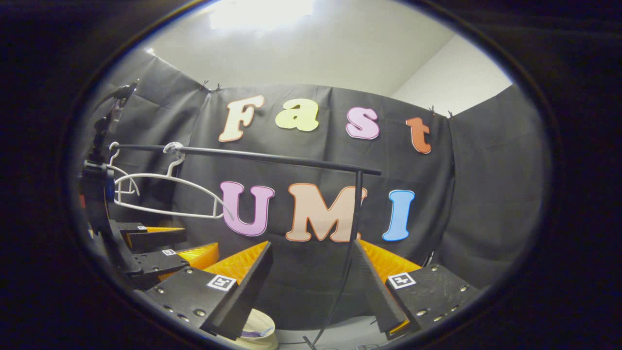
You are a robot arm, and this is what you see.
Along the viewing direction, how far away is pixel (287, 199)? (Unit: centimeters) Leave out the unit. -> 68.2
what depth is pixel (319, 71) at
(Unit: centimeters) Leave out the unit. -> 92.0
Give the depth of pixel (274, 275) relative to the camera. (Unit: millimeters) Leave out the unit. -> 617
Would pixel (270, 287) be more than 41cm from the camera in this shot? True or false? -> True.
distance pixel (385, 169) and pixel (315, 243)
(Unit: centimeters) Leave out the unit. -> 53.0
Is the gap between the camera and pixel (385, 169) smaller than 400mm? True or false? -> False.
